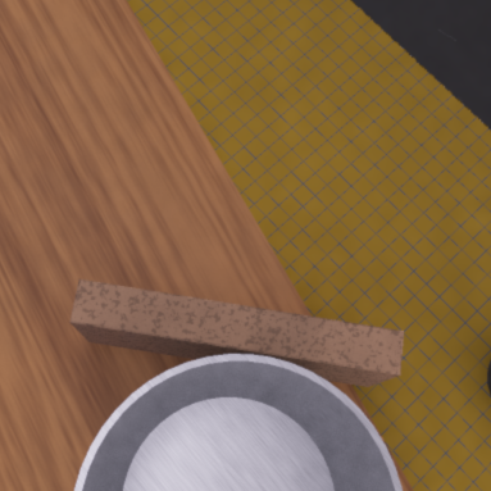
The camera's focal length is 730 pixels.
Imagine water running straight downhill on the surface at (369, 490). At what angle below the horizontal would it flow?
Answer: 86°
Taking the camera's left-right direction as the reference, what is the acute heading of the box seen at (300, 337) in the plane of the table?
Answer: 8°
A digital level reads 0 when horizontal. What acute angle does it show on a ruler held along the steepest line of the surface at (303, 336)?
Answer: 0°
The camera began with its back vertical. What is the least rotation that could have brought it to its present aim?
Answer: 74°
